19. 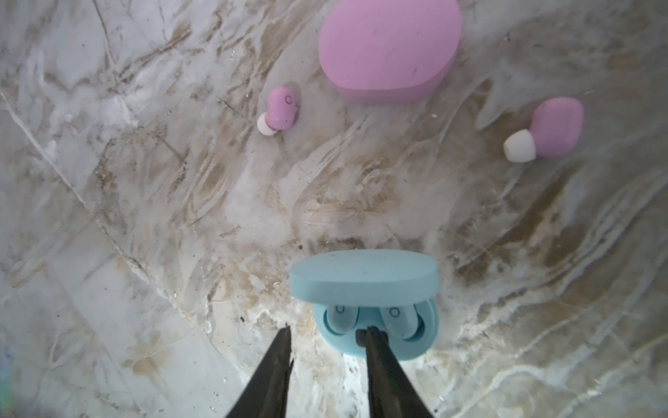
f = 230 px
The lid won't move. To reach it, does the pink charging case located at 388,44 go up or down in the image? down
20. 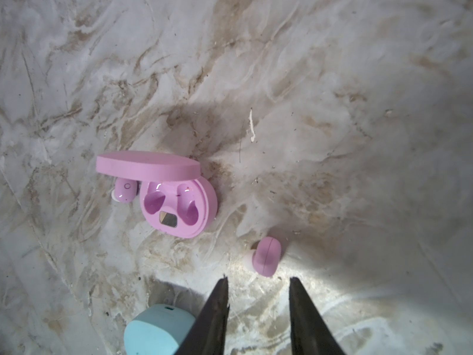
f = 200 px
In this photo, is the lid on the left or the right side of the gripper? left
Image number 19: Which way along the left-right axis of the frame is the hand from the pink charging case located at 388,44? left
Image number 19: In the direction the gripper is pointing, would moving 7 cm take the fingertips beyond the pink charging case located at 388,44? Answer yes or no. yes
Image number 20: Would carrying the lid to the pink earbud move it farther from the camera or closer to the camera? farther
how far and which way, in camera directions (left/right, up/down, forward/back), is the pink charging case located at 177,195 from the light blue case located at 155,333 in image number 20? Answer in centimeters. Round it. right by 2 cm, up by 9 cm, back by 0 cm
